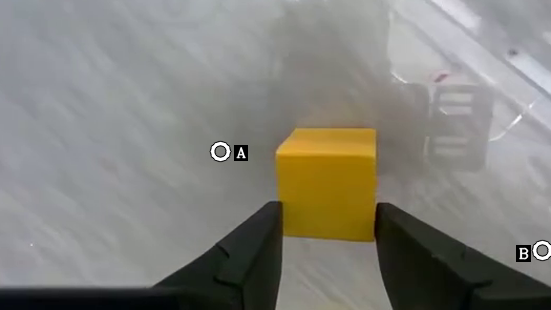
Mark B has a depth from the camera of 13.0 centimetres.
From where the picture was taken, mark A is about 14.4 centimetres away.
